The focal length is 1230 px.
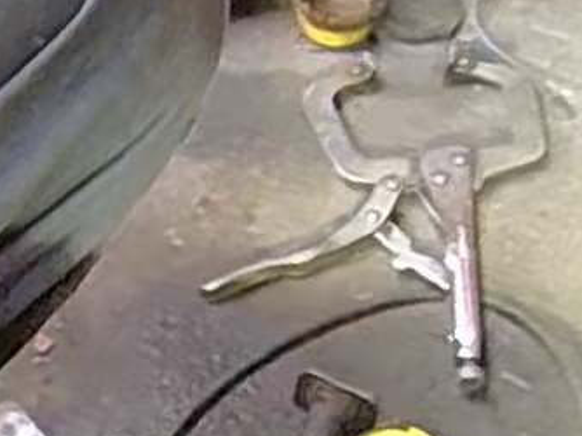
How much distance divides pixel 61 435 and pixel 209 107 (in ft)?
0.898

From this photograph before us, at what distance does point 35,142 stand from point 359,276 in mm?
469

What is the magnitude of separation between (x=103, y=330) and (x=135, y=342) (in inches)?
0.87

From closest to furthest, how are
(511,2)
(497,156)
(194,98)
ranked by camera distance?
(194,98), (497,156), (511,2)

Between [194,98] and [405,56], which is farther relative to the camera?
[405,56]

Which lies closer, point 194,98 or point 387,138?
point 194,98

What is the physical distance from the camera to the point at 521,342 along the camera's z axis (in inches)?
30.19

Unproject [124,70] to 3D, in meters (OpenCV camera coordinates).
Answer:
(-0.046, -0.041, 0.335)

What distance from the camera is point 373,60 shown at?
2.921ft

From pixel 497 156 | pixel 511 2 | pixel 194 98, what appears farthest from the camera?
pixel 511 2

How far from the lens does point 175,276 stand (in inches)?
30.53

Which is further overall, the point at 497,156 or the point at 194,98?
the point at 497,156

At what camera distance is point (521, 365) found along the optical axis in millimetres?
759

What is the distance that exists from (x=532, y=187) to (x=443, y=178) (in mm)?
71

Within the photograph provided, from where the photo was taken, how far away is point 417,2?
3.111 ft

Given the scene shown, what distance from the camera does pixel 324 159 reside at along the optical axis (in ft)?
2.739

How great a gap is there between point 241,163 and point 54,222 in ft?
1.551

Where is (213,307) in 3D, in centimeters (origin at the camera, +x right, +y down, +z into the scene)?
(-4.8, 5.6, 76.1)

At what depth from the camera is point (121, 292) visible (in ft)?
2.525

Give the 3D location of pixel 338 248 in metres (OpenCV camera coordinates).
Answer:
(0.030, 0.019, 0.788)

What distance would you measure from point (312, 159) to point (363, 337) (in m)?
0.143

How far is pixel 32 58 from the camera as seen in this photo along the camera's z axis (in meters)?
0.318

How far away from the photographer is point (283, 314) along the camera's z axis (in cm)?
76.3
